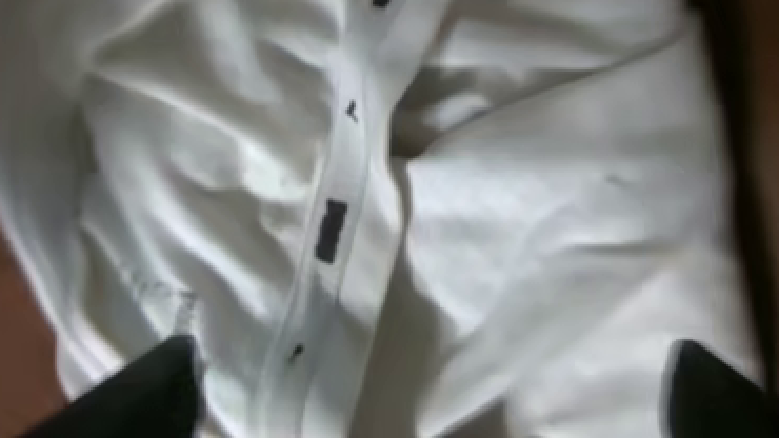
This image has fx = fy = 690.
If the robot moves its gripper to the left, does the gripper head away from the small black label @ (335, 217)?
Nope
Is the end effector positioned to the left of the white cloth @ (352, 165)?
Nope
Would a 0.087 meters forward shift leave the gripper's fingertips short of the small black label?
Nope
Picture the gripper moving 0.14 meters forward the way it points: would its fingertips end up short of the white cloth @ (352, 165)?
Nope
